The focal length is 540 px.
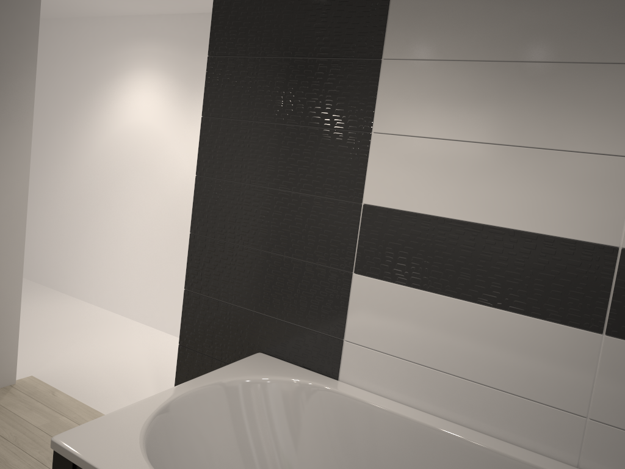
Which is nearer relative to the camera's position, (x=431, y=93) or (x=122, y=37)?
(x=431, y=93)

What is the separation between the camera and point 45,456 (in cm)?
257

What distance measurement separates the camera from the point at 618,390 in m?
1.69

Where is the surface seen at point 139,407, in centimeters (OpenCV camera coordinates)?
(-57, 63, 179)

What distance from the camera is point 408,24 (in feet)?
6.60

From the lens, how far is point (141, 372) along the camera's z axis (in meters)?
3.62

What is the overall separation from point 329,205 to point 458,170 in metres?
0.54

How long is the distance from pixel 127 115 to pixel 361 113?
303cm

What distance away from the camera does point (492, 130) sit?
6.12 feet

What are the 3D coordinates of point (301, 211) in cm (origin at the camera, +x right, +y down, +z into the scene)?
(-5, -2, 228)

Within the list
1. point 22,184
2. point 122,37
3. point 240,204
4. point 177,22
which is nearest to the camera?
point 240,204

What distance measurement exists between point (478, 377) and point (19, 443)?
222 centimetres

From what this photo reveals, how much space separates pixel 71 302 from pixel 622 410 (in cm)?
447

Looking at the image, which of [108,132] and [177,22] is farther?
[108,132]

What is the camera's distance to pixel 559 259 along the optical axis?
177cm

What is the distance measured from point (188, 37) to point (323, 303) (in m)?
2.79

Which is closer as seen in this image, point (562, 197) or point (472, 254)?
point (562, 197)

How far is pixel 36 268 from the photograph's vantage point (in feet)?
17.4

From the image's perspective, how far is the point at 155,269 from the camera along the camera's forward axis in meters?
4.45

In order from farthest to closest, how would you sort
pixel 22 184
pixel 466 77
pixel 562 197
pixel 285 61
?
pixel 22 184
pixel 285 61
pixel 466 77
pixel 562 197

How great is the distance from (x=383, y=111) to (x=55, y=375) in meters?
2.72

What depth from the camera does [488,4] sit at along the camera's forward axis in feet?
6.10

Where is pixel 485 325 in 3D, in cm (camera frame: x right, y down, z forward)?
(61, 38, 190)
